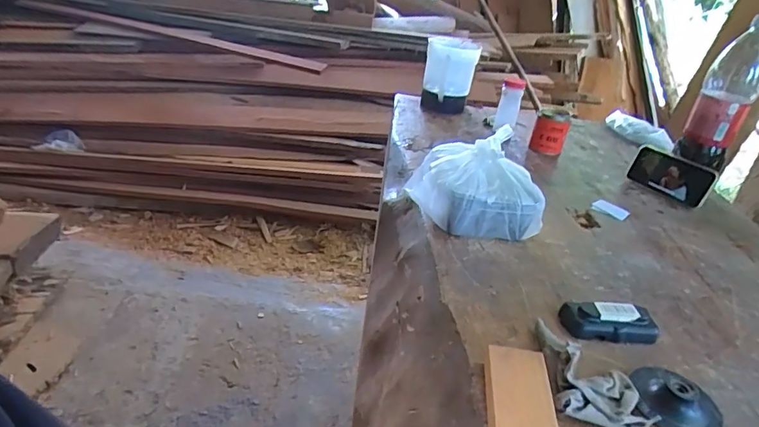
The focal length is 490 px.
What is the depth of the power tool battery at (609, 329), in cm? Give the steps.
Opposite edges: (558, 319), (657, 325)
Actual span ≈ 11.6 cm
Apparent span = √((657 − 558)² + (325 − 319)²) = 99 px
Depth = focal length × actual span ÷ apparent span = 490 × 11.6 ÷ 99 = 57.4 cm
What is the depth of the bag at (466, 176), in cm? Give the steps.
Opposite edges: (404, 191), (541, 191)
Actual span ≈ 20.2 cm
Apparent span = 541 − 404 = 137 px
Depth = focal length × actual span ÷ apparent span = 490 × 20.2 ÷ 137 = 72.2 cm
